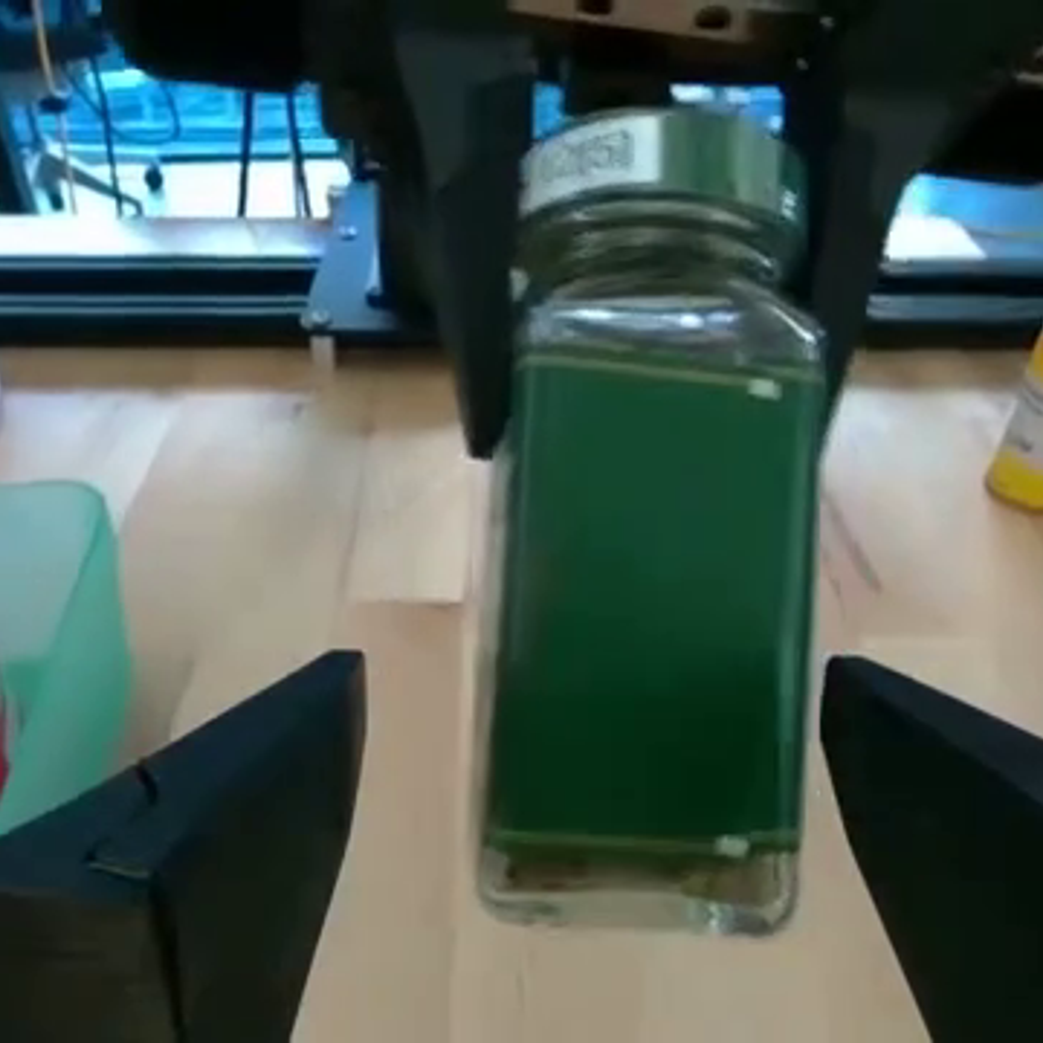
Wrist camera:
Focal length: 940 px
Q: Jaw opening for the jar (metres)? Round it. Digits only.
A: 0.04
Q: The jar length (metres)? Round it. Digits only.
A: 0.11
